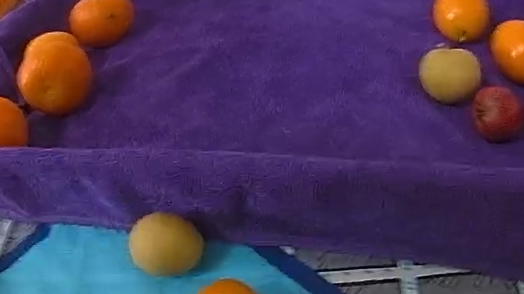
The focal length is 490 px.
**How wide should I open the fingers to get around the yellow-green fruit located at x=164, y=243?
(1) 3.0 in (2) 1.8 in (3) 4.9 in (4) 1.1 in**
(4) 1.1 in

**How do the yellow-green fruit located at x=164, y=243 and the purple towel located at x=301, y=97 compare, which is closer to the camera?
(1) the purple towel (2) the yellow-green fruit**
(2) the yellow-green fruit

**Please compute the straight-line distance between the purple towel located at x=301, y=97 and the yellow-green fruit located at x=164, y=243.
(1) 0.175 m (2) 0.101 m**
(2) 0.101 m

